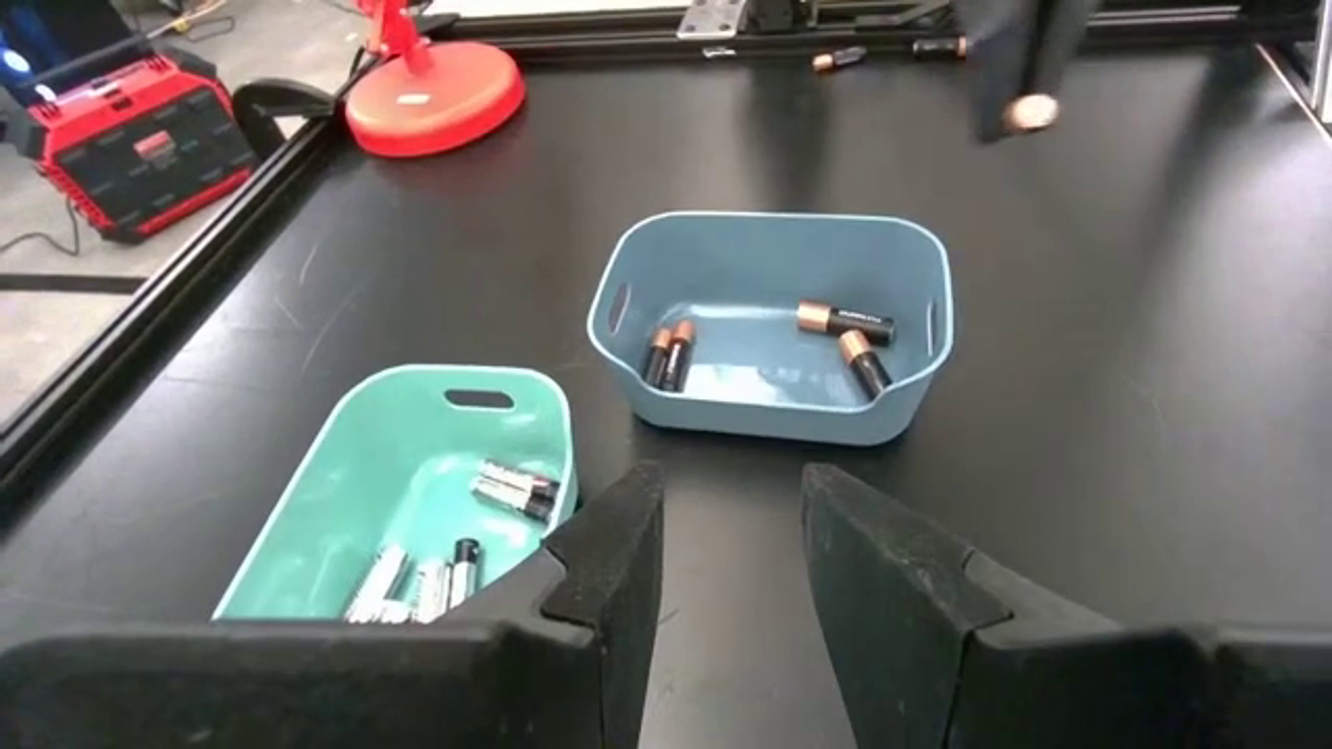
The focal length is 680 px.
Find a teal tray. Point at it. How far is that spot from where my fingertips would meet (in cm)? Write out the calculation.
Where the fingertips would meet: pixel (734, 499), depth ≈ 11.0 cm
Teal tray: pixel (417, 500), depth ≈ 31.9 cm
Ahead = object depth − fingertip depth = 31.9 − 11.0 = 20.9 cm
Right of the fingertips ≈ -13.1 cm
Down from the fingertips ≈ 3.7 cm
Distance = √(ahead² + right² + down²) = √(20.9² + (-13.1)² + 3.7²) = 24.9 cm
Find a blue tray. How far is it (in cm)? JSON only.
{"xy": [771, 323], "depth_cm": 36.5}
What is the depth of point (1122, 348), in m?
0.34
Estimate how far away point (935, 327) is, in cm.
29.9
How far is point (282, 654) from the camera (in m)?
0.04
